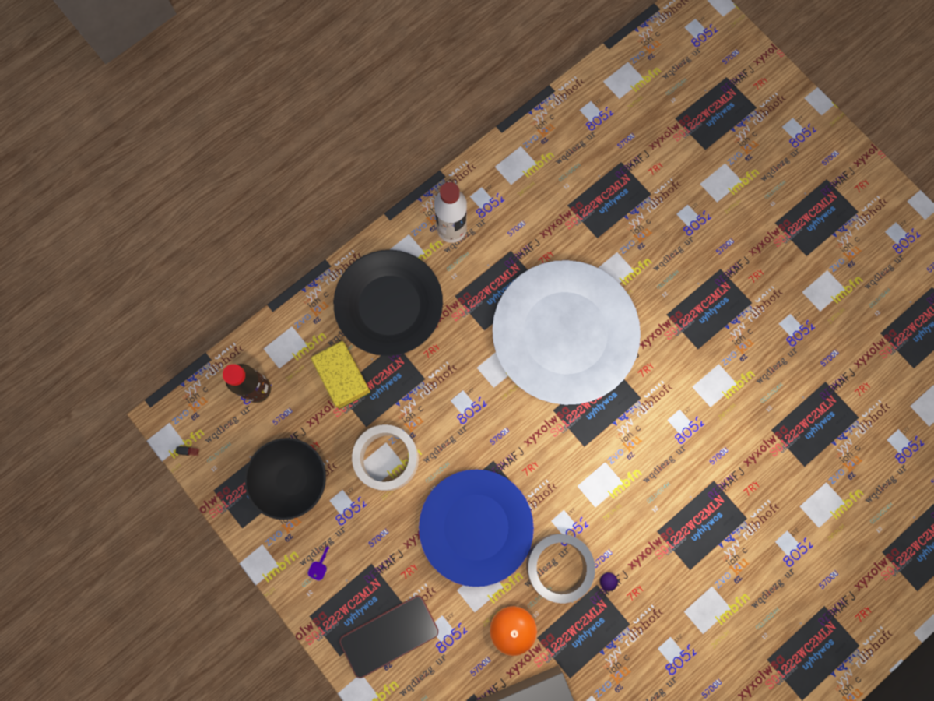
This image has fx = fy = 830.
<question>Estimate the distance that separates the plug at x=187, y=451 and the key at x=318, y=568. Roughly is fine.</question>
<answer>approx 0.3 meters</answer>
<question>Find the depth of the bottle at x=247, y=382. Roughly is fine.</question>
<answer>I'd estimate 1.2 meters.</answer>
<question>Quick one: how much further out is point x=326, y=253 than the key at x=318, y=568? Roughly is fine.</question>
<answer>0.8 meters, approximately.</answer>
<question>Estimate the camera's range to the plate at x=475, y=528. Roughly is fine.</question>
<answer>Roughly 1.3 meters from the viewpoint.</answer>
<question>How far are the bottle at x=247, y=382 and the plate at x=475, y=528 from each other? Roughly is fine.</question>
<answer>Just about 0.4 meters.</answer>
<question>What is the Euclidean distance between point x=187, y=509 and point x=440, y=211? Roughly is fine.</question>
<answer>Estimated: 1.1 meters.</answer>
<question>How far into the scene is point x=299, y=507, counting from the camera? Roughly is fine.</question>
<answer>Point x=299, y=507 sits about 1.3 meters away.</answer>
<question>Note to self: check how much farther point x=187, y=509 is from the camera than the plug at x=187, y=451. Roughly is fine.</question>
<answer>The gap is 0.7 meters.</answer>
